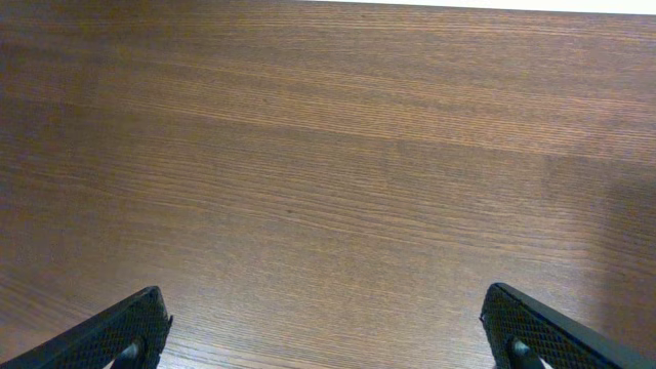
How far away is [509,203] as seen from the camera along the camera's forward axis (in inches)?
12.95

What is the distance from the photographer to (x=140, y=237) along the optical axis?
38.7 cm

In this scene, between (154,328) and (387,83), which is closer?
(154,328)

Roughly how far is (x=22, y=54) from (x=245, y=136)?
341 mm

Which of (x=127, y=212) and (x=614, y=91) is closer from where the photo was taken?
(x=614, y=91)

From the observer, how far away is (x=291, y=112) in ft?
1.23

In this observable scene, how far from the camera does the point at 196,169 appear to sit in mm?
385

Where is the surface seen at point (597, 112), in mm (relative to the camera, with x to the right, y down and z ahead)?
(264, -72, 324)

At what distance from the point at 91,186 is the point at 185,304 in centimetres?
18.9

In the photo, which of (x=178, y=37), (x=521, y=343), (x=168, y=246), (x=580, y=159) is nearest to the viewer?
(x=521, y=343)

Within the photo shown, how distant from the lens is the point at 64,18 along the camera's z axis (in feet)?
1.43

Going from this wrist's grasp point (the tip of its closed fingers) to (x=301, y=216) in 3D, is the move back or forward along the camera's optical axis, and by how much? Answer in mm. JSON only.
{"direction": "forward", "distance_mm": 265}

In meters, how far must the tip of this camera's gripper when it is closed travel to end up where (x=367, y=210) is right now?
0.26

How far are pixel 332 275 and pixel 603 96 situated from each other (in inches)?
12.75

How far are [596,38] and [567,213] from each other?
18.0 centimetres

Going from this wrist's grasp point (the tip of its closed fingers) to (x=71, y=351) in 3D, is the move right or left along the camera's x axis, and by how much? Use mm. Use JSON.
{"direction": "left", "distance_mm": 47}

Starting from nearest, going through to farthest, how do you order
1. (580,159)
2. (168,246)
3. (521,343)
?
(521,343) < (580,159) < (168,246)

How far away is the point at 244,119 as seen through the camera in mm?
382

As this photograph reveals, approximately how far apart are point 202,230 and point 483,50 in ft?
1.19

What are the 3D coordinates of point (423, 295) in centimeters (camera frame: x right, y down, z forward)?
(9.5, 11.1, 33.3)

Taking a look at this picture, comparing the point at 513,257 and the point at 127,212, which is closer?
the point at 513,257

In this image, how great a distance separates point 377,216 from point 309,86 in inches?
6.43

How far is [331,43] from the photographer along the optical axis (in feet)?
1.23

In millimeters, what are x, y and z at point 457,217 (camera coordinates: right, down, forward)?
(130, 33, 336)

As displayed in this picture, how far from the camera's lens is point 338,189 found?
14.06 inches

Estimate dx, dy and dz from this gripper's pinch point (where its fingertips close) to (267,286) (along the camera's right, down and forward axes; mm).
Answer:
(-66, 76, 263)

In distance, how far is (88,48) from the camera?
1.396 ft
